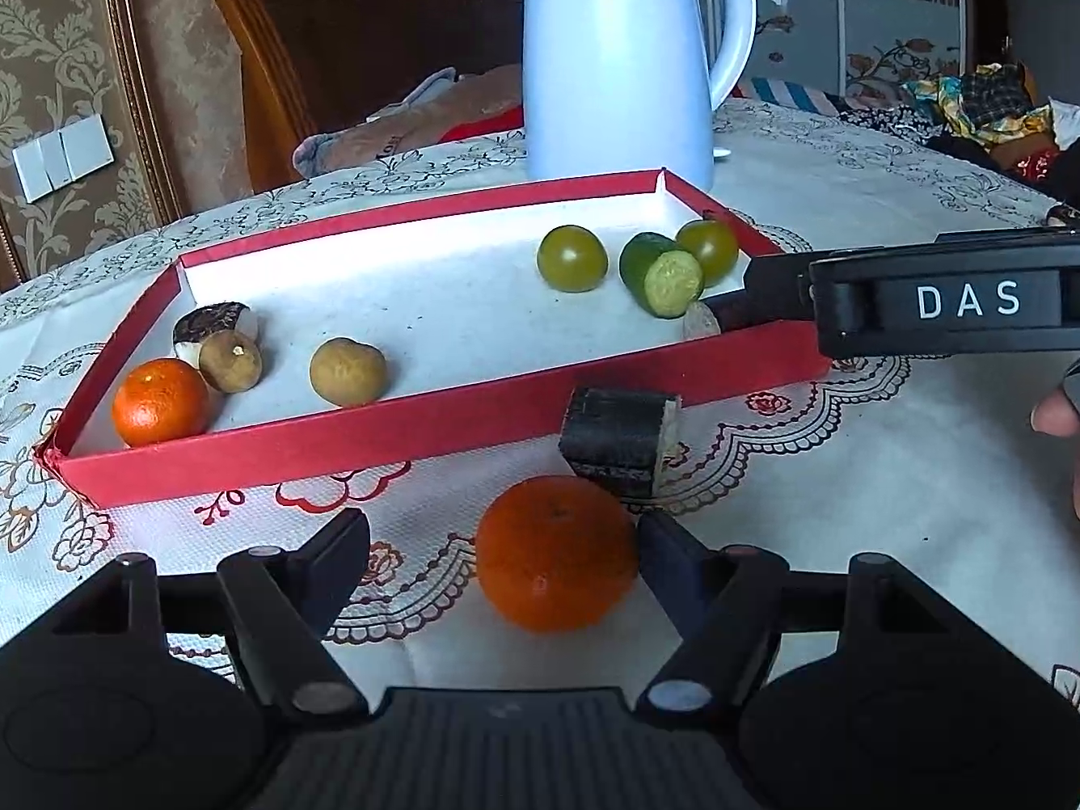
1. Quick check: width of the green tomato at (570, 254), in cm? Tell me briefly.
The green tomato at (570, 254): about 3.5 cm.
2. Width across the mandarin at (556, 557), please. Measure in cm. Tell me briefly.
Approximately 3.7 cm.
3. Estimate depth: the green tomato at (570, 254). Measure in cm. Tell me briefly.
About 28.7 cm.
